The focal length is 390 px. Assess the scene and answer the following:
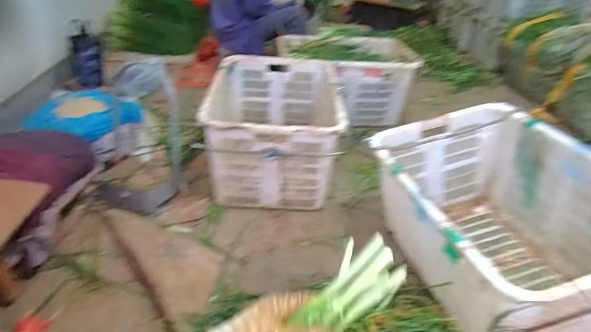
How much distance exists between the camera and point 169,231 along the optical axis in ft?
3.940

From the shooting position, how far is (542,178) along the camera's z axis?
44.37 inches

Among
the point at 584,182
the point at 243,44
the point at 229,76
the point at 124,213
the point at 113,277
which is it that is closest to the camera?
the point at 584,182

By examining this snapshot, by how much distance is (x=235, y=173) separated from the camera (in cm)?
129.4

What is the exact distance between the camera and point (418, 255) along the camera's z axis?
1.133 meters

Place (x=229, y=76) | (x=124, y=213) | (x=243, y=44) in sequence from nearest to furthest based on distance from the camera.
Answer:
1. (x=124, y=213)
2. (x=229, y=76)
3. (x=243, y=44)

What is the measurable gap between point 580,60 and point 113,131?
89.35 inches

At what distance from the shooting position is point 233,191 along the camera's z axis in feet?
4.390

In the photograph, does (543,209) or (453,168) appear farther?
(453,168)

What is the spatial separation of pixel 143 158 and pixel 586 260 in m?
1.532

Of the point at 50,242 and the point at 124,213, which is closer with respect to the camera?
the point at 50,242

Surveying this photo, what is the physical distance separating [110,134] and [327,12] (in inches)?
66.96

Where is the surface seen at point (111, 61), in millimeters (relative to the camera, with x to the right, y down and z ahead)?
(-1047, -596, 2192)

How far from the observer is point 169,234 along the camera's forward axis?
1.194 metres

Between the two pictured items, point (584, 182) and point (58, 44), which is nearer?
point (584, 182)

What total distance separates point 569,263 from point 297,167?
0.840 metres

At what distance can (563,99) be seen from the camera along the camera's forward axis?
2.081 metres

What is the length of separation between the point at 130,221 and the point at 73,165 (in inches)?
9.61

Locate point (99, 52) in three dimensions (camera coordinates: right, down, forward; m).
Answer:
(-1.074, -0.619, 2.111)

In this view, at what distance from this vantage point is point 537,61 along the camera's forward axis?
2.180m

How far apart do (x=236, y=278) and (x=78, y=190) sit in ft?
1.835

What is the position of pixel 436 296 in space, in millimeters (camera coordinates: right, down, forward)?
(384, 356, 1050)

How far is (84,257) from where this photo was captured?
1.131 m
